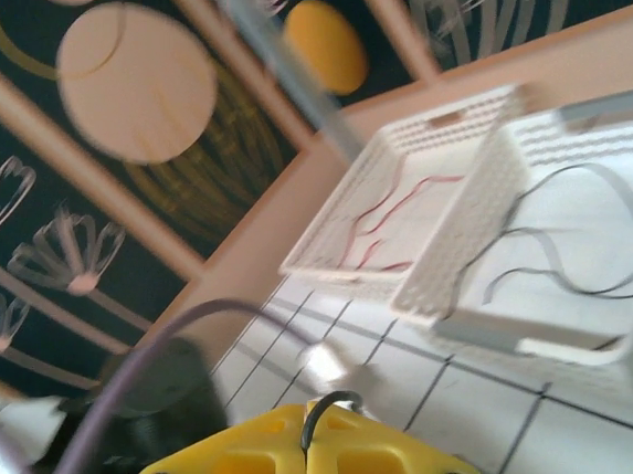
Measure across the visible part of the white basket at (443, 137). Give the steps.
True size ≈ 34.7 cm
Edge pixels: (328, 291), (464, 99)
Size in the image = sqrt((464 - 328)^2 + (291 - 99)^2) = 235 px
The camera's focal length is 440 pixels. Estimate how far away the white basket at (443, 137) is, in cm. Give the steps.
Distance = focal length * true size / size in the image = 440 * 34.7 / 235 = 65.0 cm
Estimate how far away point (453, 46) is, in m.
0.628
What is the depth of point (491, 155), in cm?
51.3
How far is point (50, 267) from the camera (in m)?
0.681
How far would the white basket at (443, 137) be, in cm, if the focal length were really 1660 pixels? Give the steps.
Distance = focal length * true size / size in the image = 1660 * 34.7 / 235 = 245.1 cm
